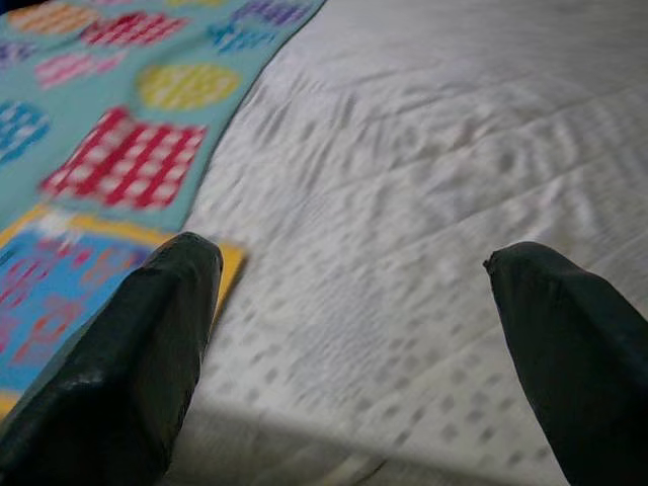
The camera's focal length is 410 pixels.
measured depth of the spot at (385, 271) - 34 centimeters
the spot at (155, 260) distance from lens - 8 centimeters
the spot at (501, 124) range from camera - 53 centimeters
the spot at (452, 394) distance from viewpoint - 27 centimeters
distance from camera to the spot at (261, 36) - 70 centimeters
